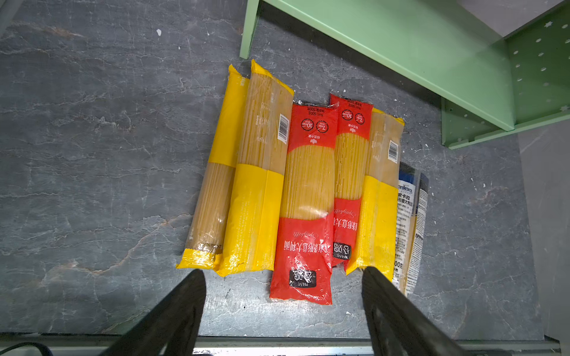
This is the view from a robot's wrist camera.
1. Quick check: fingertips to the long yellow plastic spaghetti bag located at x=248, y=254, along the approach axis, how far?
approx. 113 mm
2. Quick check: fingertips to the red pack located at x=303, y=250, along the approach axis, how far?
approx. 139 mm
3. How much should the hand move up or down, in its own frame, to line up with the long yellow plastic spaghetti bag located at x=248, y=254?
108 mm down
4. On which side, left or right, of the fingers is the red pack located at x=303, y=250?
right
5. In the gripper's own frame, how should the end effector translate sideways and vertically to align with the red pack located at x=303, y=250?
27 mm right, 129 mm down
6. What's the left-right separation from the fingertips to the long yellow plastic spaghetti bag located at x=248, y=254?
44 mm left
